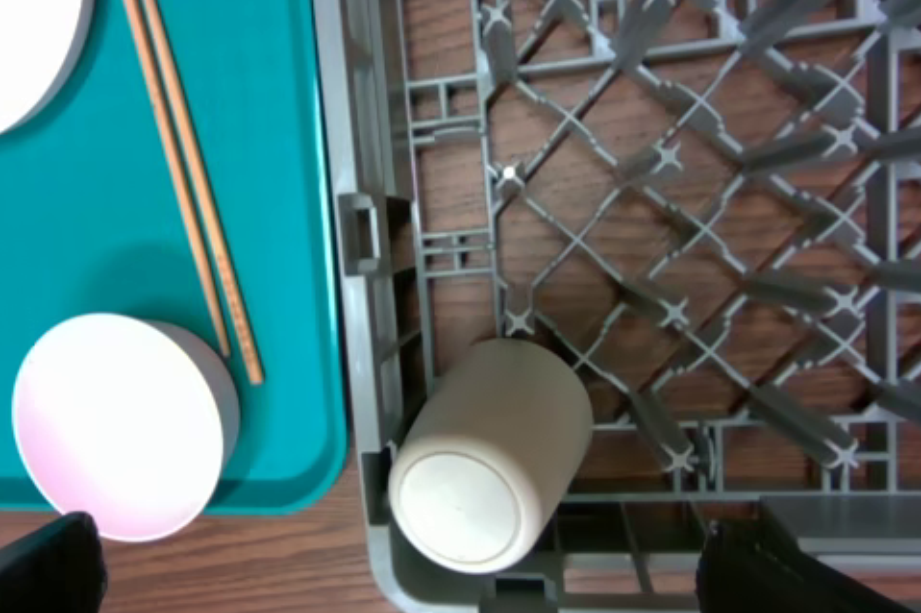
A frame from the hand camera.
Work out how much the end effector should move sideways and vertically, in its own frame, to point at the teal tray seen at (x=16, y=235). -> Left: 22.7 cm, down: 3.5 cm.
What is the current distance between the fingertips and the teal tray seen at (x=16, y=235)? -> 36.1 cm.
